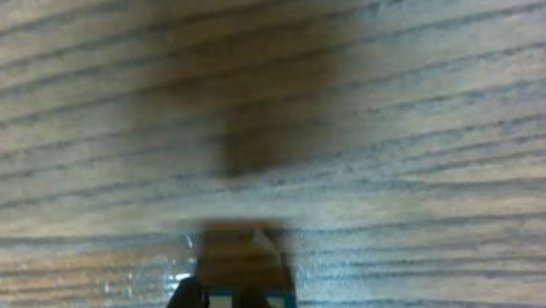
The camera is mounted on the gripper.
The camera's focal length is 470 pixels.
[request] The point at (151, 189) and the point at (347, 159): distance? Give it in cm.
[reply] 5.1
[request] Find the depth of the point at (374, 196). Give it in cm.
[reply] 12.1
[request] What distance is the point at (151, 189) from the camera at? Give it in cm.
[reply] 12.1
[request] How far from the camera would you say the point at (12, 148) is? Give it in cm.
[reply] 11.7
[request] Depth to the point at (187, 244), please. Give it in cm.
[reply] 12.6
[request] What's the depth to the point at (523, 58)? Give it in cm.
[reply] 11.0
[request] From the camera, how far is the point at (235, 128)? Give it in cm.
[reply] 11.5
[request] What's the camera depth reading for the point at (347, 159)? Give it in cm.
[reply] 11.8
